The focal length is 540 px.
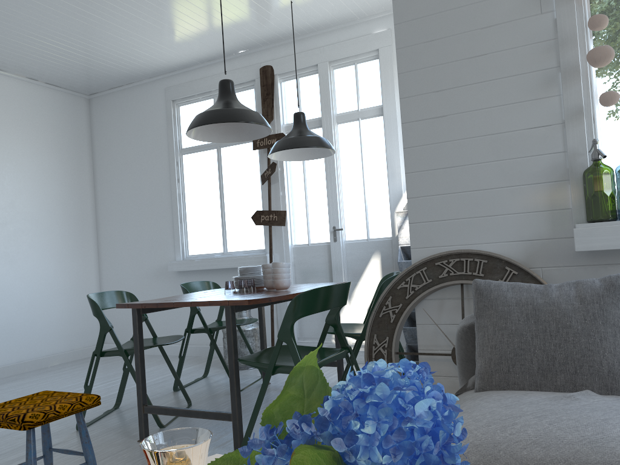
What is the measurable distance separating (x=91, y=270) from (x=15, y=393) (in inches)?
95.0

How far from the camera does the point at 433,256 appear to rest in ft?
9.93

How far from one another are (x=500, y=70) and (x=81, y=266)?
6225mm

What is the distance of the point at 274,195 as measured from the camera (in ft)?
20.6

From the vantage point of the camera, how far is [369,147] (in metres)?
5.82

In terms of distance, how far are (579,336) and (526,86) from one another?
1.40m

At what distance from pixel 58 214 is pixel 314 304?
5.43 meters

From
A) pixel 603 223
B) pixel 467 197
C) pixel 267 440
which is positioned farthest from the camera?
pixel 467 197

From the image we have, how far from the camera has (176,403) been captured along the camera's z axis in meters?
4.53

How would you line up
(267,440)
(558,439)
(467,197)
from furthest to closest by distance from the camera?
(467,197) > (558,439) > (267,440)

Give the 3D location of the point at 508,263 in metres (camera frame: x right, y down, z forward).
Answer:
(1.05, 0.11, 2.83)

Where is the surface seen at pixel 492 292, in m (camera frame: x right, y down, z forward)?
(0.82, 0.23, 2.42)

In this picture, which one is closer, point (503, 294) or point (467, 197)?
point (503, 294)

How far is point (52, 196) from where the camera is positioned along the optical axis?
23.1 feet

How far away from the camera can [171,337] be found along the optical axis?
435 cm

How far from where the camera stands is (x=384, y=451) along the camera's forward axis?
1.26ft

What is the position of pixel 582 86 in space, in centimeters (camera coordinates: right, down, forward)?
(140, -80, 275)

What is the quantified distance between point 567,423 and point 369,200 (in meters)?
4.19

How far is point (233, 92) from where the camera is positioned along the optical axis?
13.3 ft

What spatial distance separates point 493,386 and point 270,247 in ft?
13.2

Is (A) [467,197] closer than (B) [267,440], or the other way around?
(B) [267,440]

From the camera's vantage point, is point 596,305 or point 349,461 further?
point 596,305

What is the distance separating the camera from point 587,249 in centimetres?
259
